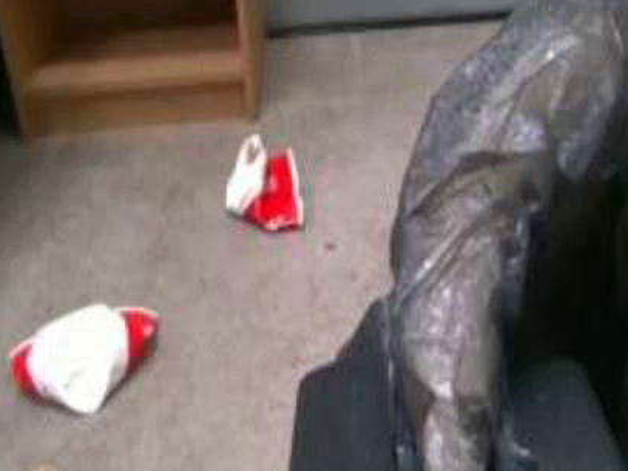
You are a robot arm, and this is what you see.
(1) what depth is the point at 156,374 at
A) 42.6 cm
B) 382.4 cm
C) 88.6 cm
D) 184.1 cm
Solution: C
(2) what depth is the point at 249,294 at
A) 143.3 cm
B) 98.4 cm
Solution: B
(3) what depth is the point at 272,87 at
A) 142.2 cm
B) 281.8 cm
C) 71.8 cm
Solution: A
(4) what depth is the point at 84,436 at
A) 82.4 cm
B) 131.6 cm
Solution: A
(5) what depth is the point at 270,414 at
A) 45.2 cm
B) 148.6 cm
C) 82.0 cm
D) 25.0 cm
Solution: C
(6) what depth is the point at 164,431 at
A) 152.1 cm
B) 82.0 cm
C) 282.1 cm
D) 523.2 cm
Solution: B
